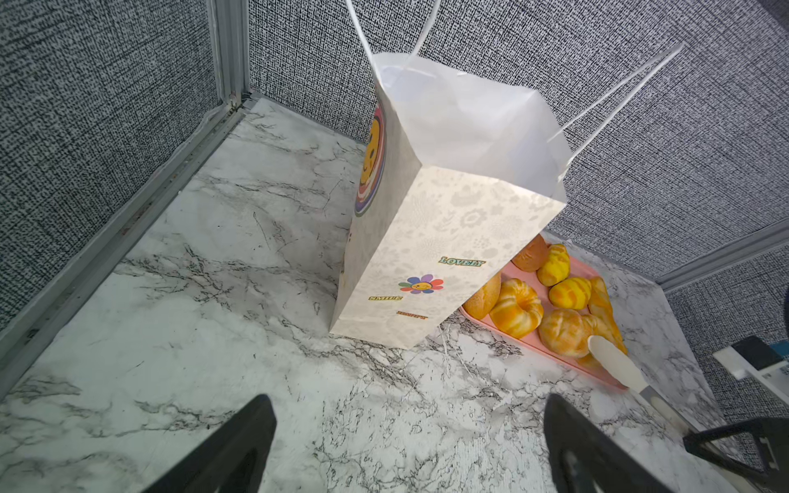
Operator: Is the bag located at (464, 220) at a larger or smaller distance from the camera than the brown bun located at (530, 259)? Say farther or closer.
Robot: closer
Operator: To get to the brown bun, does the pink tray located at (522, 343) need to travel up or down in the frame?
Robot: up
Operator: Is a gripper opening of 3.4 cm wide enough to fit around the yellow pastry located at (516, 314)? Write 1 for yes and 0 for no.
Robot: 0
Operator: Quick one: is the bag located at (464, 220) closer to the lens than the pink tray located at (522, 343), or farther?
Robot: closer
